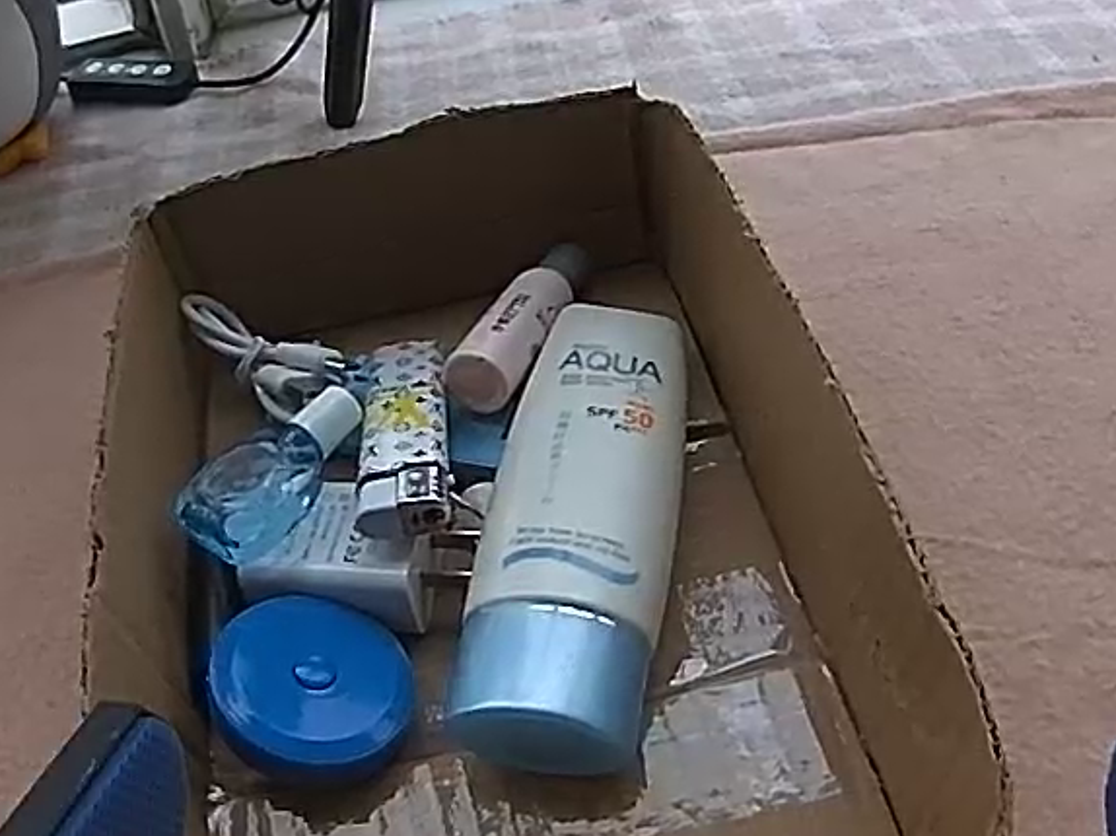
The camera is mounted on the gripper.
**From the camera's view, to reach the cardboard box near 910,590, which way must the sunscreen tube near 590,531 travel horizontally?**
right

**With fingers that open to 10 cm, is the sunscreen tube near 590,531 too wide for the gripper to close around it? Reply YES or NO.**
NO.

